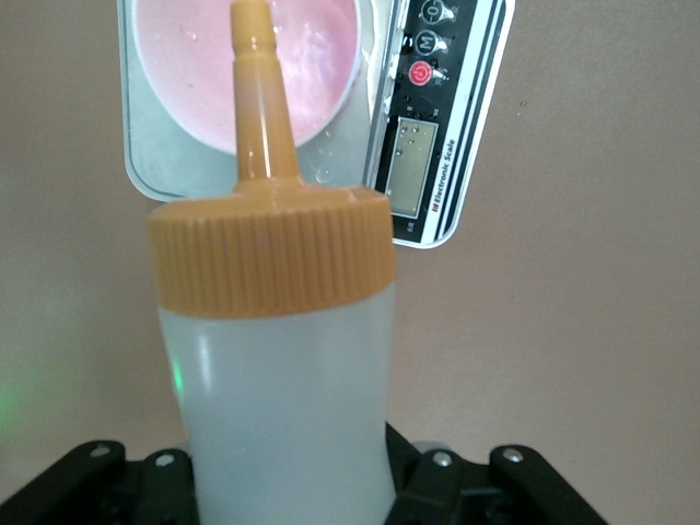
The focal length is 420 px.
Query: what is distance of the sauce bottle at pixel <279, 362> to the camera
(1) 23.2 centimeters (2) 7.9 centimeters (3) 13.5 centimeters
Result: 2
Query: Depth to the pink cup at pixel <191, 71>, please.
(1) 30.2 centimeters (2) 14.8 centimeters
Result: 2
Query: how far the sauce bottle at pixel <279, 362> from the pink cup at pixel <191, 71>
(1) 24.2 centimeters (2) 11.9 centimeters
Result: 2
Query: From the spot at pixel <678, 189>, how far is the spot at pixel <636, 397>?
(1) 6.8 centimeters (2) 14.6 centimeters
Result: 2
